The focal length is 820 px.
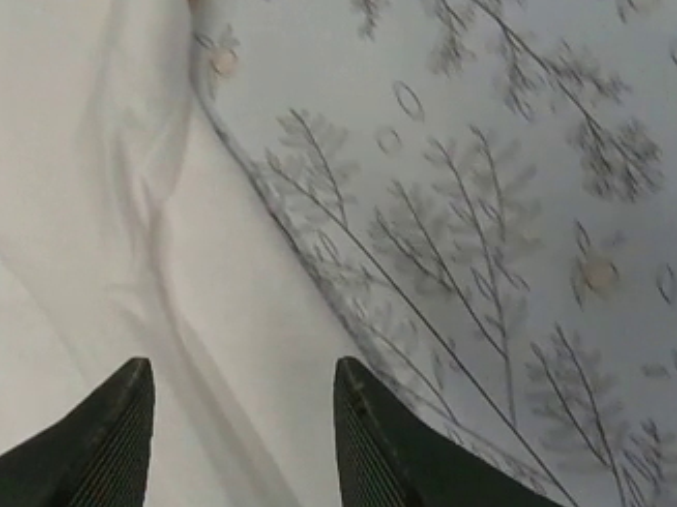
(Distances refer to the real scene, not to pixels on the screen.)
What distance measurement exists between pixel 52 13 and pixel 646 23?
173mm

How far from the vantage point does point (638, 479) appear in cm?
19.4

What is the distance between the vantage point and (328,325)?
0.722ft

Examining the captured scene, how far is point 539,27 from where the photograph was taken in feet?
0.662

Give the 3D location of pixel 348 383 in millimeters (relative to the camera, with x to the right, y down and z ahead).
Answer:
(1, 21, 131)

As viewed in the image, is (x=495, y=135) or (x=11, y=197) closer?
(x=495, y=135)

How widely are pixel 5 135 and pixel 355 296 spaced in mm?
133

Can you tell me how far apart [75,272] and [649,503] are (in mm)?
173

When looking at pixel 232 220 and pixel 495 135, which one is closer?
pixel 495 135

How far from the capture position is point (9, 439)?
261mm

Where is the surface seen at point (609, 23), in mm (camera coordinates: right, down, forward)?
(62, -53, 196)

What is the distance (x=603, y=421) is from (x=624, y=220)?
0.047 metres

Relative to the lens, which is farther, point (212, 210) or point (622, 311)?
point (212, 210)

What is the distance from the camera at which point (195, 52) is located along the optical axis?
9.31 inches

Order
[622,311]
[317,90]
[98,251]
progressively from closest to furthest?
[622,311] < [317,90] < [98,251]

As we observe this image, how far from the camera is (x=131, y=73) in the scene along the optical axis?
0.799 ft

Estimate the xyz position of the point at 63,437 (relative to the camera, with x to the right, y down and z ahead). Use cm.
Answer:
(-3.5, 2.4, 10.0)

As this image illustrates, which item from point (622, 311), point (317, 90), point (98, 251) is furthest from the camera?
point (98, 251)

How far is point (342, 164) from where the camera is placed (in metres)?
0.220

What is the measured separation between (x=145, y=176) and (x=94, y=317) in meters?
0.047

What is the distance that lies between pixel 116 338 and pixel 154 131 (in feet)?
0.211

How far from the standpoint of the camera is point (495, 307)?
8.08 inches

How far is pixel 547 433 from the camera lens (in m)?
0.201
